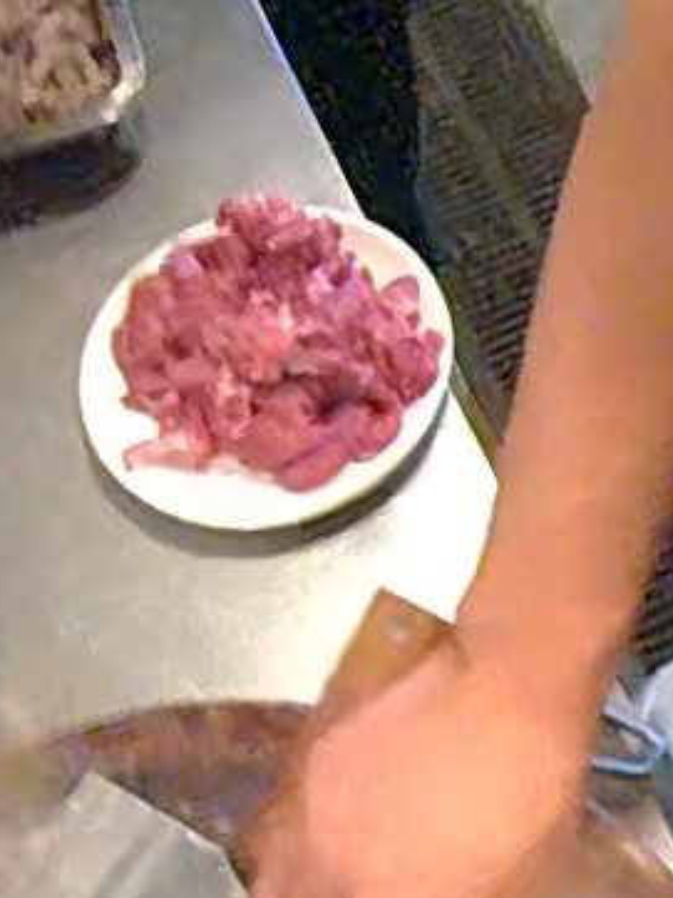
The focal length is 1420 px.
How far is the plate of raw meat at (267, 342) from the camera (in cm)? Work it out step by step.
Edges: (79, 362), (454, 362)
Actual size ≈ 16.7 cm
Size in the image = 454 - 79 = 375 px
Depth = focal length · actual size / size in the image = 1420 · 16.7 / 375 = 63.2 cm
